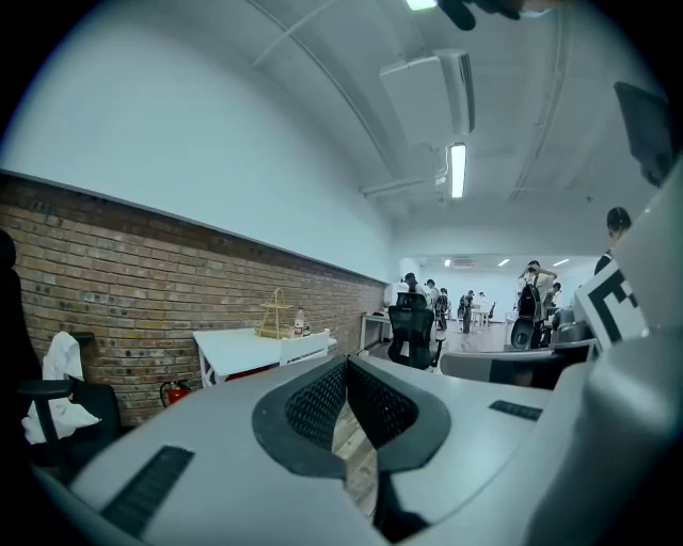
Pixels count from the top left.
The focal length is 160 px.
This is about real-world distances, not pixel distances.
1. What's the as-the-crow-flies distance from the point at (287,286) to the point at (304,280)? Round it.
23 centimetres or so.
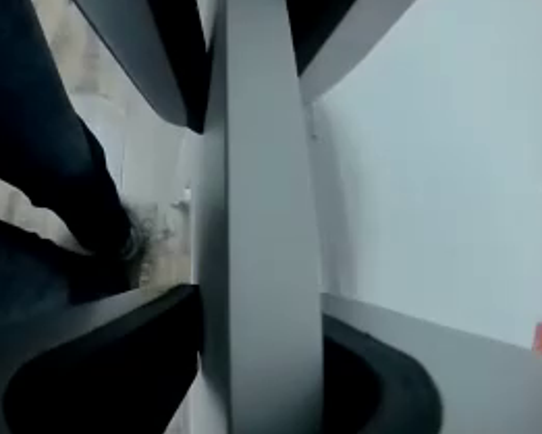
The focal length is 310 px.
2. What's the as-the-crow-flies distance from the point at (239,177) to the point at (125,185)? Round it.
99 centimetres or so.
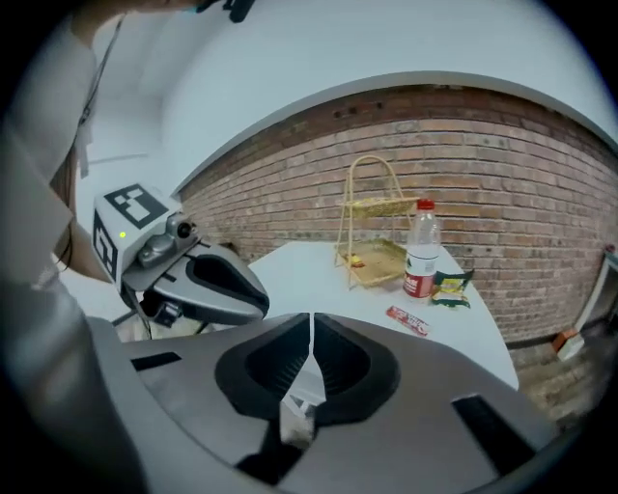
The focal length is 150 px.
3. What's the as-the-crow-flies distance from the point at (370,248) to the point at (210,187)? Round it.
142 centimetres or so.
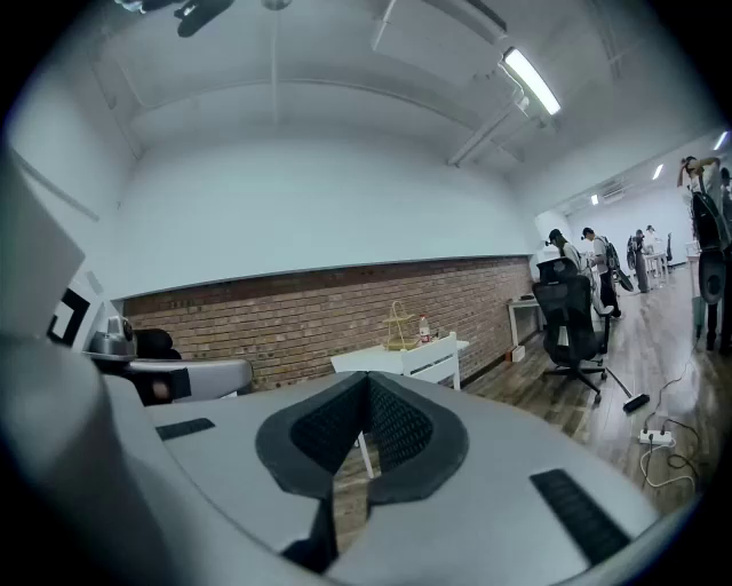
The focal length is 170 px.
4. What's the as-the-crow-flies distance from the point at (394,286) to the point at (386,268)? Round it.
18 centimetres or so.
